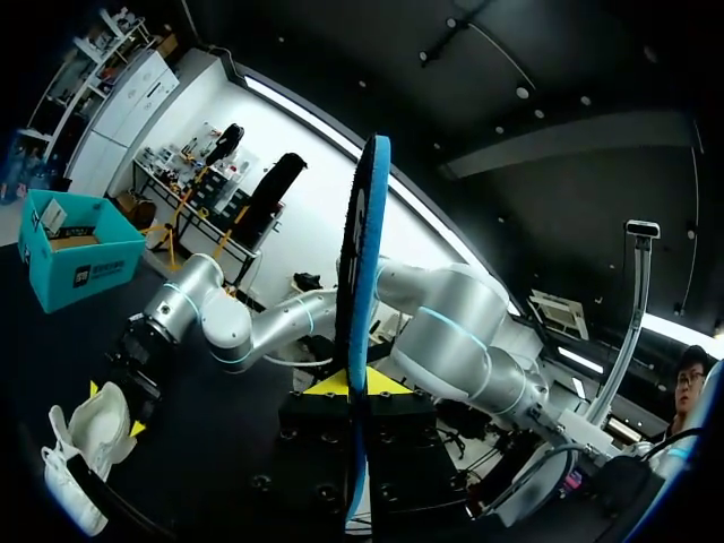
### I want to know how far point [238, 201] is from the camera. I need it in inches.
The depth is 94.9 inches.

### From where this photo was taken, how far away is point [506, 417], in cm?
Depth: 36.5 centimetres.

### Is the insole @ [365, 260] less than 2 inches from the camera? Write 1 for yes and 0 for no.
0

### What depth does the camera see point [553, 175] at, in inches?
Depth: 70.3 inches.

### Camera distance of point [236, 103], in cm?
It's roughly 252.7 centimetres from the lens.

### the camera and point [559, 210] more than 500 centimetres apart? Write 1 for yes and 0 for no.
0

